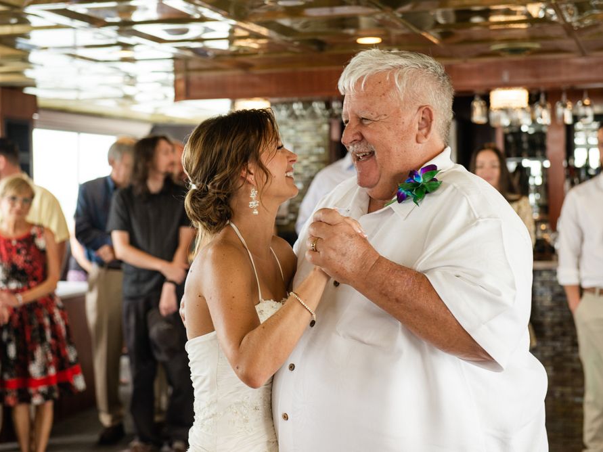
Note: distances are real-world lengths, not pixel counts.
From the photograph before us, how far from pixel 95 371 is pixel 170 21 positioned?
2753 millimetres

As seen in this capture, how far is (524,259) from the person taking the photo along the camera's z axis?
5.41 ft

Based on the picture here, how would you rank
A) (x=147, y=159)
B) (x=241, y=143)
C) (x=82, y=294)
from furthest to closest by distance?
(x=82, y=294), (x=147, y=159), (x=241, y=143)

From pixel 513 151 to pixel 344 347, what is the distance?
711 cm

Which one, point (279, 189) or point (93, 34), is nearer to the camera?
point (279, 189)

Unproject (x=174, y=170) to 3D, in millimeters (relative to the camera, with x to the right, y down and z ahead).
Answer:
(-842, -365, 4548)

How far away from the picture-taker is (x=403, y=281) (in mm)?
1564

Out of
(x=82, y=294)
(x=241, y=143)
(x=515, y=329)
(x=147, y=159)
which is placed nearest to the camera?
(x=515, y=329)

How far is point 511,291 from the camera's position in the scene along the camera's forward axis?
1564 millimetres

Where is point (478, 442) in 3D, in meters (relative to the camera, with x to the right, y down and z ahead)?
(0.43, 0.53, 1.67)

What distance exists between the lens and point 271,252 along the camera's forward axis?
2.10 metres

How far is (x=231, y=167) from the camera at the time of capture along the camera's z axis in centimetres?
192

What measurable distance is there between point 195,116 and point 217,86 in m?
7.04

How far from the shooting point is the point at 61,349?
4.34 meters

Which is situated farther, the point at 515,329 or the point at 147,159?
the point at 147,159

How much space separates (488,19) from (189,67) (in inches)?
104

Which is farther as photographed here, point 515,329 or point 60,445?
point 60,445

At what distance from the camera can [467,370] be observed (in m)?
1.71

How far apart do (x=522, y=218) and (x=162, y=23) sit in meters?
2.56

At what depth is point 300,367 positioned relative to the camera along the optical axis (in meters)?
1.84

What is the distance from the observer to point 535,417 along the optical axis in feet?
6.07

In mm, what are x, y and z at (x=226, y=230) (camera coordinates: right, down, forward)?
(-214, 13, 1956)

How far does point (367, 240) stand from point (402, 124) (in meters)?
0.38
